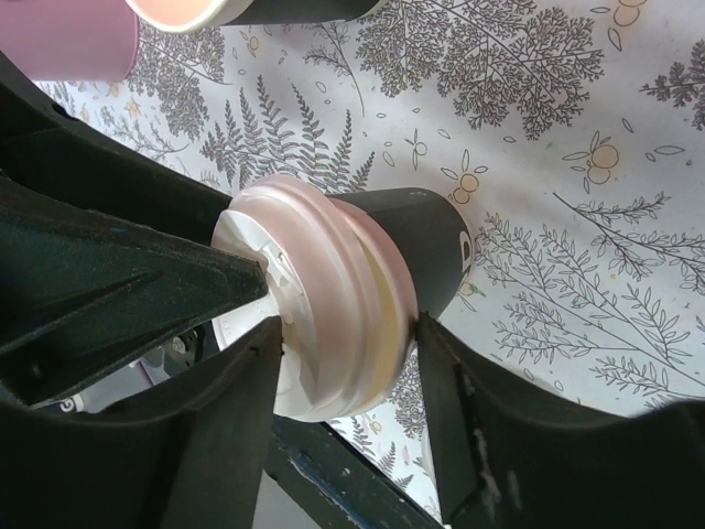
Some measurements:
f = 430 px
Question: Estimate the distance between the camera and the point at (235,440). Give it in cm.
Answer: 8.7

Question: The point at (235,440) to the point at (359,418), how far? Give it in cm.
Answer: 25.4

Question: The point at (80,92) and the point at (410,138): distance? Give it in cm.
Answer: 35.7

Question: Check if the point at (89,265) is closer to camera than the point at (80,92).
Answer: yes

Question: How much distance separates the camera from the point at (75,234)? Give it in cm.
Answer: 11.8

